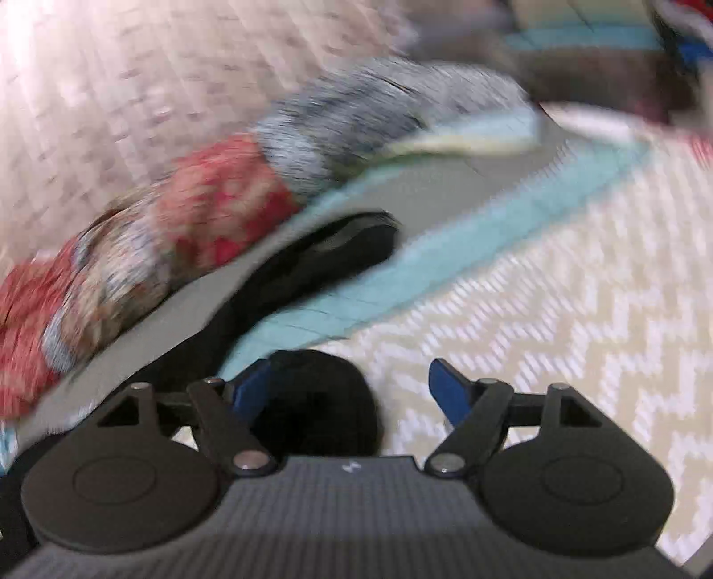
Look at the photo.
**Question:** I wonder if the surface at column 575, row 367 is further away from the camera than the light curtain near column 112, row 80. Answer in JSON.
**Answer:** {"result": false}

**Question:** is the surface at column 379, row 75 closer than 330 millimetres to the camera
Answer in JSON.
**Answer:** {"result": false}

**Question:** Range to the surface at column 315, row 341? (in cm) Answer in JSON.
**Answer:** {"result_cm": 32.5}

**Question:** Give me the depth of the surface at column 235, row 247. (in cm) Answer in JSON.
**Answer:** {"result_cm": 58.0}

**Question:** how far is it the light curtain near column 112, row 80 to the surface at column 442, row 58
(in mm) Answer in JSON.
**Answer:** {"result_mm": 1179}

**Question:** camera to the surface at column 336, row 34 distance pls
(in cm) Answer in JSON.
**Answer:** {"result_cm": 96.8}

